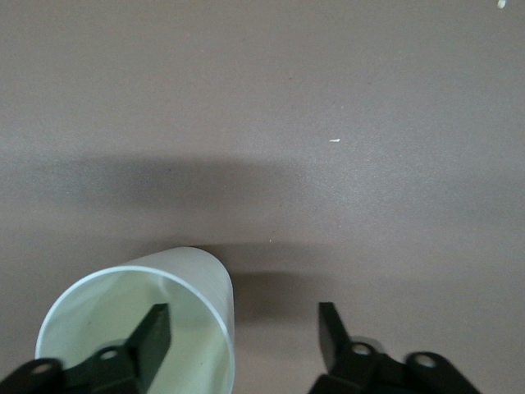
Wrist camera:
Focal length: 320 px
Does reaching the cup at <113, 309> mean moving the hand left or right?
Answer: Left
